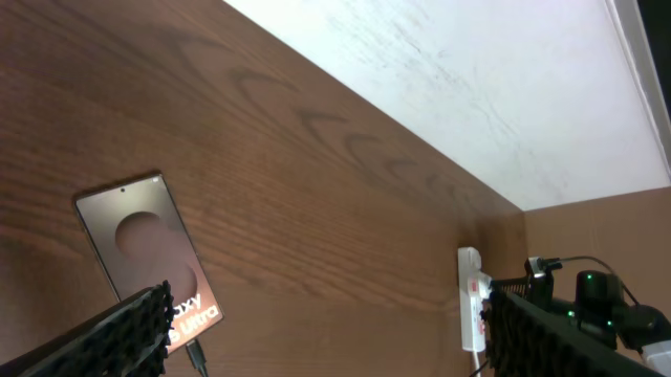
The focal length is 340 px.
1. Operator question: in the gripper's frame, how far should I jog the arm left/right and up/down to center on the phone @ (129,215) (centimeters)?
19.4 left / 8.8 down
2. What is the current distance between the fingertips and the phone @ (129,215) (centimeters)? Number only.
29.3
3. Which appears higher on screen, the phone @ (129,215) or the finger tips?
the phone @ (129,215)
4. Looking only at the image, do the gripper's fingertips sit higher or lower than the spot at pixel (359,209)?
lower
